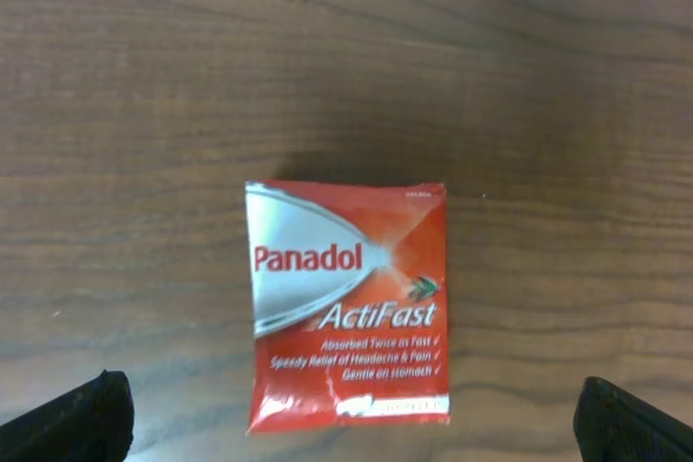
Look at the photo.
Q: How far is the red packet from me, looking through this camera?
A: The camera depth at the red packet is 15.4 cm.
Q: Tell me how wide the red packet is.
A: In reality, the red packet is 6.6 cm wide.
